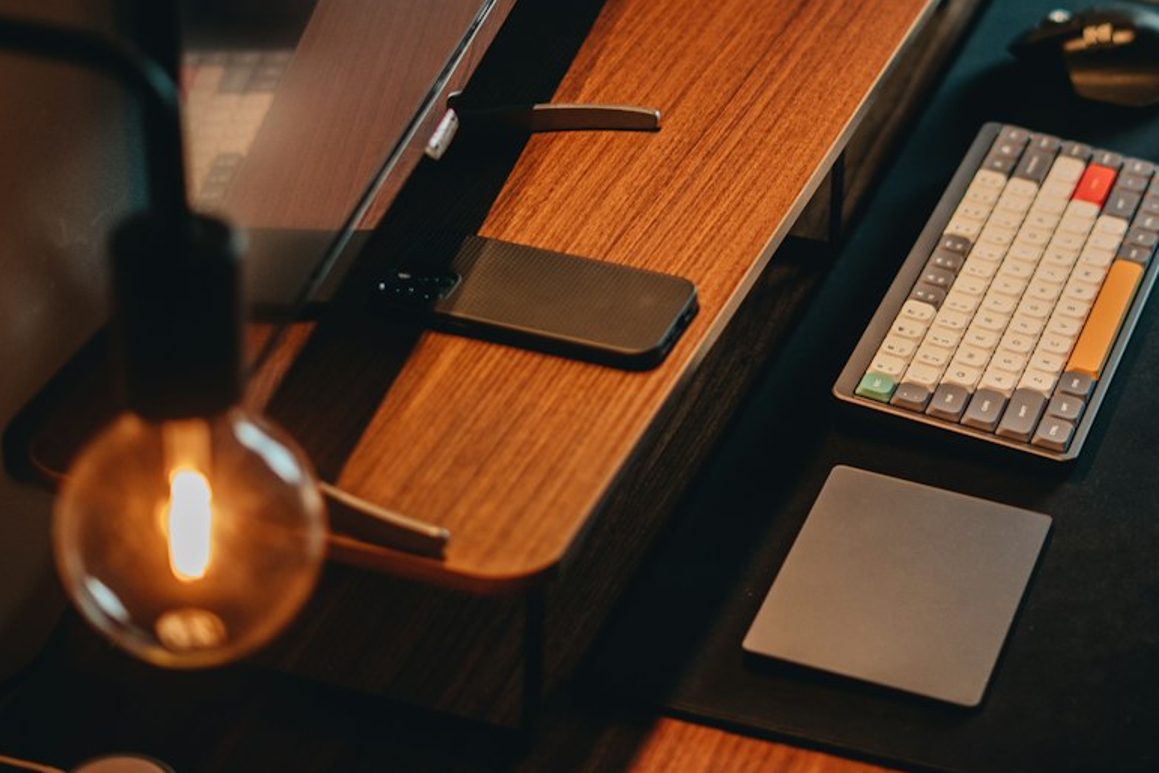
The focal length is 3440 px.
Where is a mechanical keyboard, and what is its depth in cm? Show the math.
Location: (1018, 292)
Opposite edges: (919, 418), (1126, 161)
Size in the image = sqrt((1126 - 919)**2 + (418 - 161)**2) = 330 px
Real size ~ 18.8 cm
Distance from the camera = focal length * real size / size in the image = 3440 * 18.8 / 330 = 196.0 cm
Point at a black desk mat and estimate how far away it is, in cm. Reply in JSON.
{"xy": [1144, 472], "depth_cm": 185.8}
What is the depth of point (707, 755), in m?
1.687
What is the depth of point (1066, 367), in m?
1.910
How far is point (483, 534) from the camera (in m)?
1.632
